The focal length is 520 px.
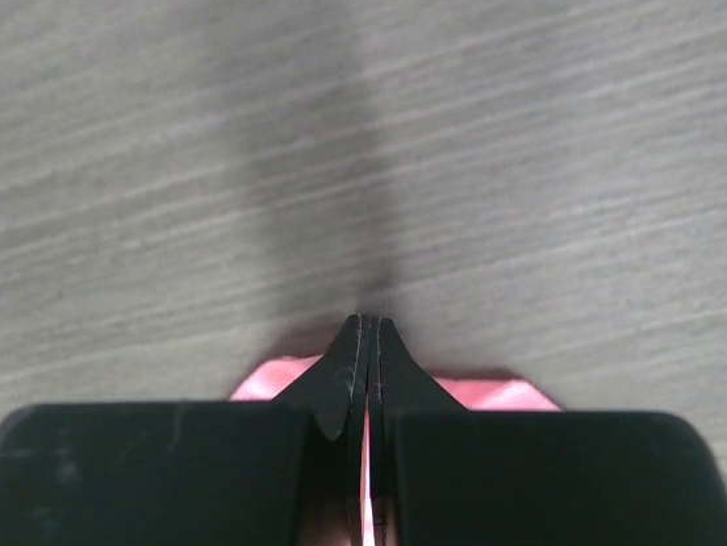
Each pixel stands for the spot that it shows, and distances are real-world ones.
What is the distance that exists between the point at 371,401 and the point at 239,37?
0.327 feet

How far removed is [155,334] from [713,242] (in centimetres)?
16.4

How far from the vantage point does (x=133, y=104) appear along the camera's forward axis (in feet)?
0.457

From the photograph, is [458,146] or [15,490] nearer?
[15,490]

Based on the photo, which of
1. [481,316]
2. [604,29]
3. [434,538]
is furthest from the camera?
[481,316]

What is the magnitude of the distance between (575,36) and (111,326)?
0.508 ft

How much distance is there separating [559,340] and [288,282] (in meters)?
0.081

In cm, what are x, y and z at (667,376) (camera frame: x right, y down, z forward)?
(9.2, 3.1, 15.1)

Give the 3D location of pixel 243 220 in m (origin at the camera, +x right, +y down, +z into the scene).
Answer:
(-0.034, -0.015, 0.147)

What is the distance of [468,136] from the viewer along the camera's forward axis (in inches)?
5.32

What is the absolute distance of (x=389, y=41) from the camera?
13.0cm

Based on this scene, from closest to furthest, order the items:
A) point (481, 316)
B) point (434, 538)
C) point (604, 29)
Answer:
point (434, 538) < point (604, 29) < point (481, 316)

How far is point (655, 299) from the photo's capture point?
14.4 centimetres

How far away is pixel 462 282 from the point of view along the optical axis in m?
0.147

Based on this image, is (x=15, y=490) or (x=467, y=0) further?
(x=467, y=0)

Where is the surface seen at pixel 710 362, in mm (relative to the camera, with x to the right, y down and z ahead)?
(103, 27, 149)

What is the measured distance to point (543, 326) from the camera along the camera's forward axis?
0.490 feet

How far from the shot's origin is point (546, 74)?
129mm

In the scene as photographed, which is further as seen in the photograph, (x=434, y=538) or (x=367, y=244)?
(x=367, y=244)

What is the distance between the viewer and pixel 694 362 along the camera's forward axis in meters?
0.149

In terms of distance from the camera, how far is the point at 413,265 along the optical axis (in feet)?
0.482

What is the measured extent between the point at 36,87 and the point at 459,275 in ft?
0.416

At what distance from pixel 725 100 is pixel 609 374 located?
3.19 inches
